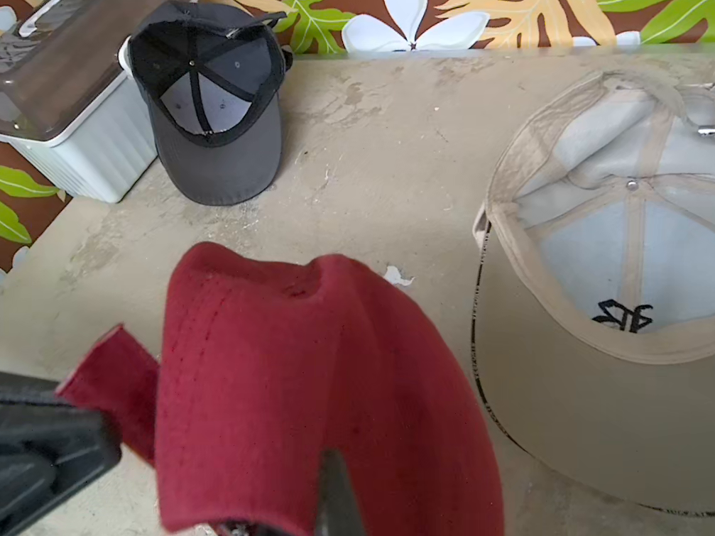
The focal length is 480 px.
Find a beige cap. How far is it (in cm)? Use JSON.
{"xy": [676, 207], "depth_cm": 36.4}
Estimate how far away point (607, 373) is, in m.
0.30
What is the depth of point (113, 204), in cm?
71.2
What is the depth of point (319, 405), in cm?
9.2
